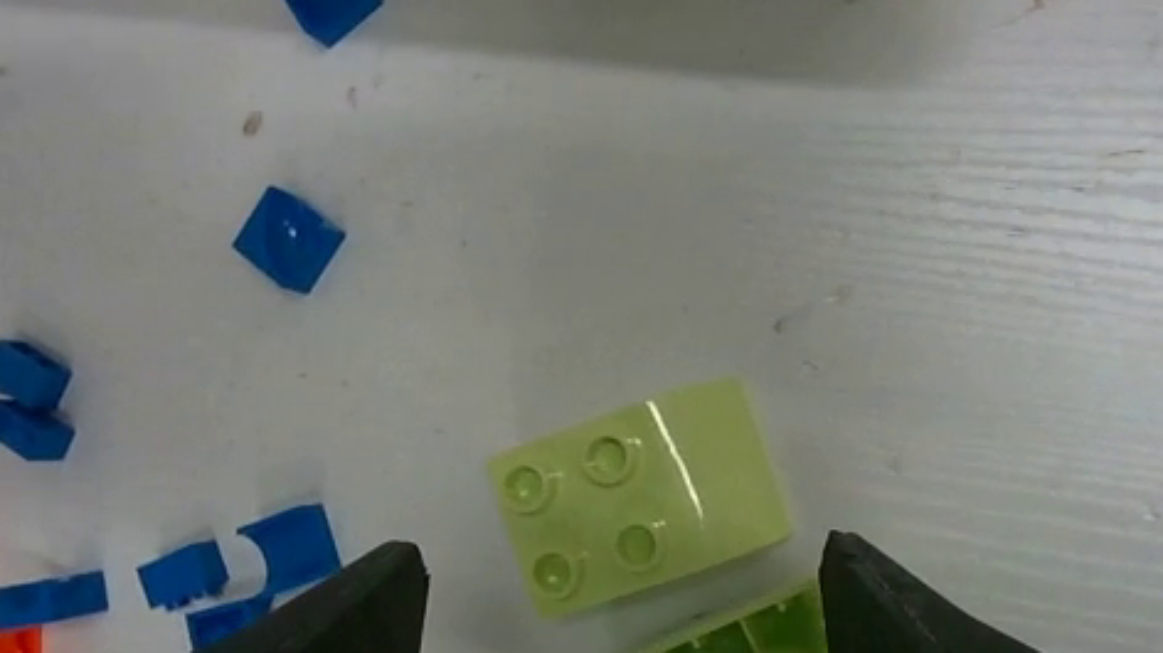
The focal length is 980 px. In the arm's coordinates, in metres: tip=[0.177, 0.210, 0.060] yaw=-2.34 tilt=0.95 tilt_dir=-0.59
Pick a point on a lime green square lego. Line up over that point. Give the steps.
Lime green square lego: at (654, 494)
Where the gripper would land: (652, 550)
Gap right in the picture ≈ -0.001 m
Gap up in the picture ≈ 0.009 m
Picture right, in the arm's axes = (cos(yaw), sin(yaw)) = (cos(-2.34), sin(-2.34)) = (-0.696, -0.718)
Picture up, in the arm's axes = (-sin(yaw), cos(yaw)) = (0.718, -0.696)
Move = gap right × picture right + gap up × picture up = -0.001 × (-0.696, -0.718) + 0.009 × (0.718, -0.696) = (0.007, -0.006) m
Target = tip + move = (0.177, 0.210) + (0.007, -0.006) = (0.184, 0.204) m
Distance to move = √(0.007² + (-0.006)²) = 0.009 m
Lined up before the move (within 0.02 m)? 0.009 < 0.02, so yes
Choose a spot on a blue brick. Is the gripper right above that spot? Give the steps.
Blue brick: at (188, 575)
Where the gripper would land: (652, 550)
Gap right in the picture ≈ -0.107 m
Gap up in the picture ≈ -0.007 m
Picture right, in the arm's axes = (cos(yaw), sin(yaw)) = (cos(-2.34), sin(-2.34)) = (-0.696, -0.718)
Picture up, in the arm's axes = (-sin(yaw), cos(yaw)) = (0.718, -0.696)
Move = gap right × picture right + gap up × picture up = -0.107 × (-0.696, -0.718) + (-0.007) × (0.718, -0.696) = (0.069, 0.082) m
Target = tip + move = (0.177, 0.210) + (0.069, 0.082) = (0.246, 0.292) m
Distance to move = √(0.069² + 0.082²) = 0.107 m
Lined up (within 0.02 m)? 0.107 ≥ 0.02, so no
